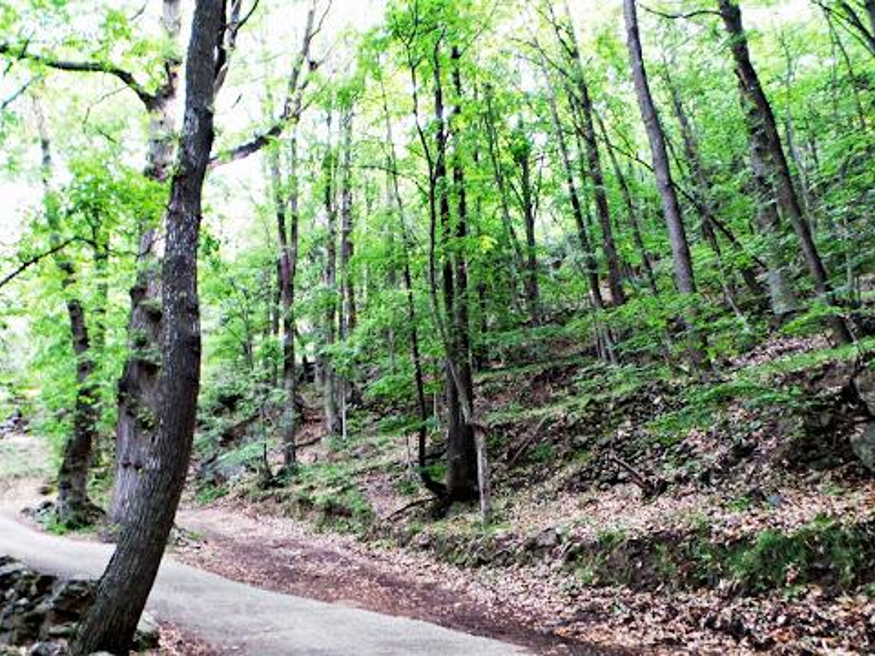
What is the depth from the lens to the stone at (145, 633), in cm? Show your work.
Edges: (147, 612), (147, 649)
True size parallel to the image plane ≈ 36.5 cm
Size in the image = 649 - 612 = 37 px
Focal length ≈ 610 px
Distance from the camera = focal length · true size / size in the image = 610 · 36.5 / 37 = 601.8 cm
